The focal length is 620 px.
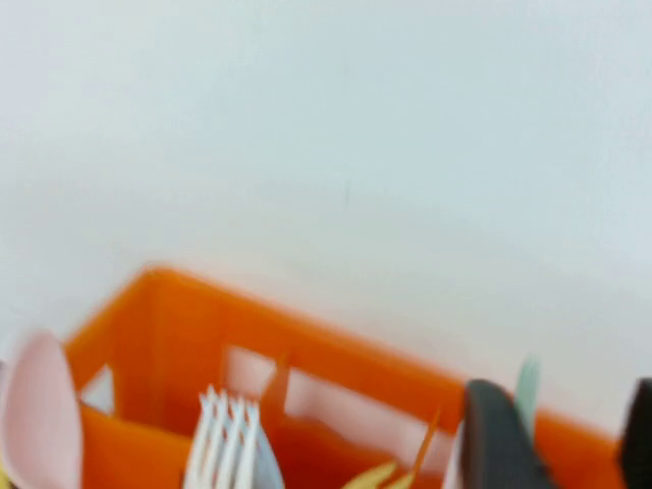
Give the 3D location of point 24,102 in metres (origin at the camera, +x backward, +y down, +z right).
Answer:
(-0.300, -0.075, -0.144)

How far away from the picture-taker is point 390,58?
9.59 inches

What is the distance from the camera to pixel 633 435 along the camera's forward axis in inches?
4.53

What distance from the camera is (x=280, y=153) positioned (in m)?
0.279

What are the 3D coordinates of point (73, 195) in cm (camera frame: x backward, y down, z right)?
(-32.0, -3.2, -12.8)

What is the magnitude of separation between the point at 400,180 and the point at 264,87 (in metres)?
0.071

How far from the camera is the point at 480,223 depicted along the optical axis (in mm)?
271

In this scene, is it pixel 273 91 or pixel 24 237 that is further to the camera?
pixel 24 237

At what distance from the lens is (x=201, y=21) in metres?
0.255

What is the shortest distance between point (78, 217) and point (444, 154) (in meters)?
0.191

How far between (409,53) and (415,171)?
0.163 feet

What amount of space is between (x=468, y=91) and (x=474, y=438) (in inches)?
7.05

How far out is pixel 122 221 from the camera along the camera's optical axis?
32.0 centimetres

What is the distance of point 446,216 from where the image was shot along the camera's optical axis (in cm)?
27.3

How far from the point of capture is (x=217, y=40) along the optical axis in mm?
257

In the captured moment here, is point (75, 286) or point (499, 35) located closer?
point (499, 35)
